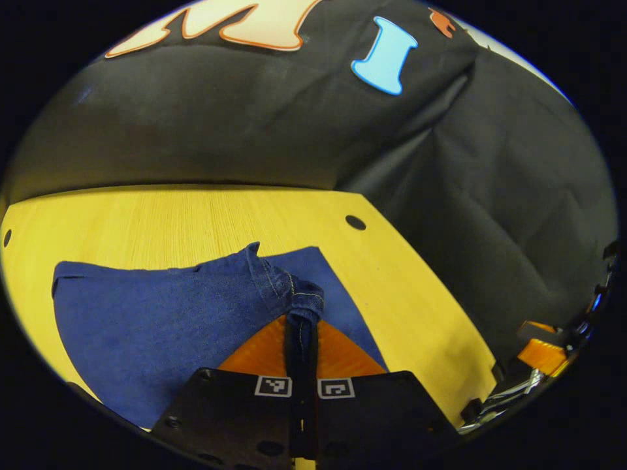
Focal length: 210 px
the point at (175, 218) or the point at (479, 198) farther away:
the point at (479, 198)
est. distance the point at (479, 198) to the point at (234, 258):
0.732 m
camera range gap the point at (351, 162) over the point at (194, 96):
0.306 m
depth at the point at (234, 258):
0.200 m
